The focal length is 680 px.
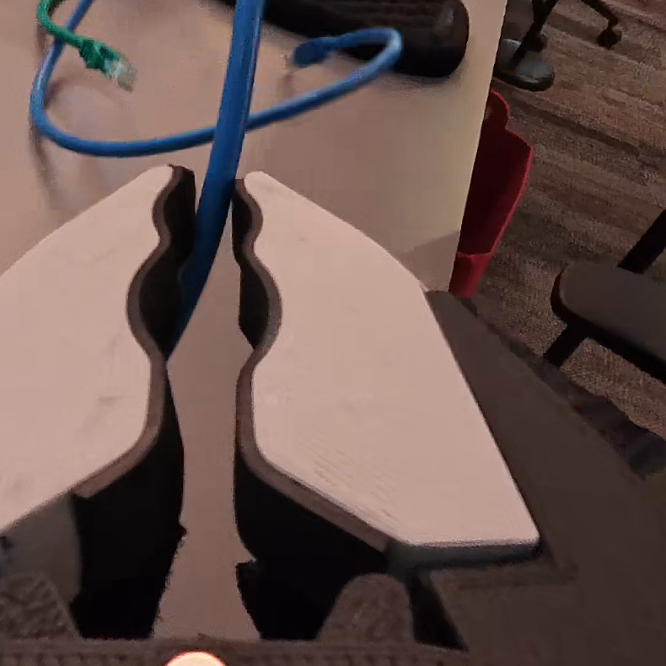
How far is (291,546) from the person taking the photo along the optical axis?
0.076 m

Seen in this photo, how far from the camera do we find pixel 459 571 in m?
0.069

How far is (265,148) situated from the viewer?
1.049 feet

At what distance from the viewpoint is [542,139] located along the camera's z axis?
1883 mm

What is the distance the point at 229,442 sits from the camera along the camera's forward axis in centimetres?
22.2

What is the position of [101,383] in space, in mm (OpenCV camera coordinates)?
(-28, 6, 79)

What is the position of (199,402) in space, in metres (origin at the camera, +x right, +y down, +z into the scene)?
(-0.046, 0.022, 0.227)

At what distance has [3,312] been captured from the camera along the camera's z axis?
3.38 inches

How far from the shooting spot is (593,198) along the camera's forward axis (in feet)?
5.810

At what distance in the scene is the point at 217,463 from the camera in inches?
8.55

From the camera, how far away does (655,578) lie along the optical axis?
0.072 metres
